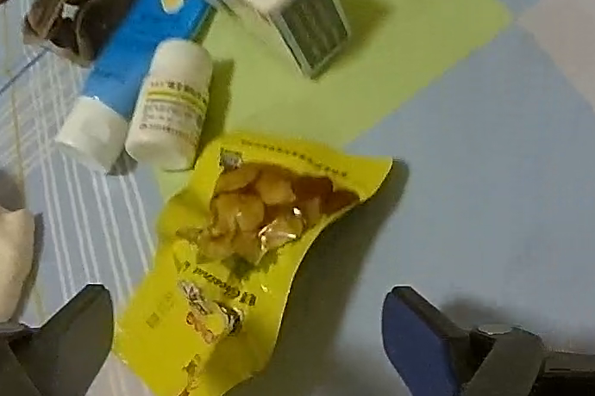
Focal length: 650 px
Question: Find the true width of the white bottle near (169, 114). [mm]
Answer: 27 mm

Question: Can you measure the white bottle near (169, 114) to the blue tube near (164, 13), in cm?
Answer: Roughly 7.6 cm in a straight line.

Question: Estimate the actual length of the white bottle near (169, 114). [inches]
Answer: About 2.1 in.

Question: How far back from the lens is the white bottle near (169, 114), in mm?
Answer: It's roughly 248 mm from the lens.

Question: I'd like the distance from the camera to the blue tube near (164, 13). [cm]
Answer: 30.3 cm.

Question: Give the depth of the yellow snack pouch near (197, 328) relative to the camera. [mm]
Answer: Its depth is about 210 mm.

